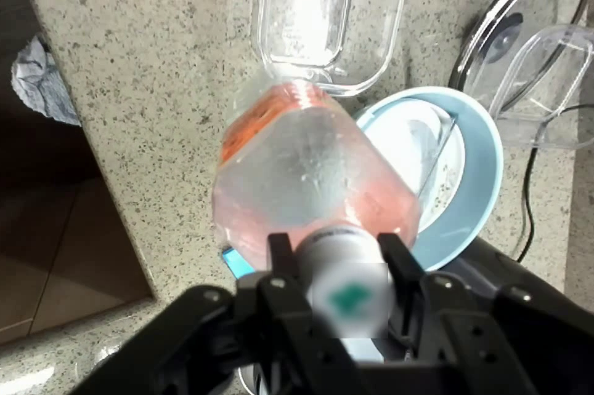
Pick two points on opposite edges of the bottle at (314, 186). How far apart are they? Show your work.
Actual size ≈ 7.3 cm
Edges: (237, 249), (370, 142)
Apparent size = √((370 - 237)² + (249 - 142)²) = 171 px
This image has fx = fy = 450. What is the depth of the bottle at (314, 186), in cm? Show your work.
Depth = focal length × actual size / apparent size = 450 × 7.3 / 171 = 19.2 cm
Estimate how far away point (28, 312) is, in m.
0.667
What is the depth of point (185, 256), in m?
0.548
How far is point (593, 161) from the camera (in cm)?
61.6
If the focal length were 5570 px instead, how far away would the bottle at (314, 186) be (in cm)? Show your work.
Depth = focal length × actual size / apparent size = 5570 × 7.3 / 171 = 237.8 cm
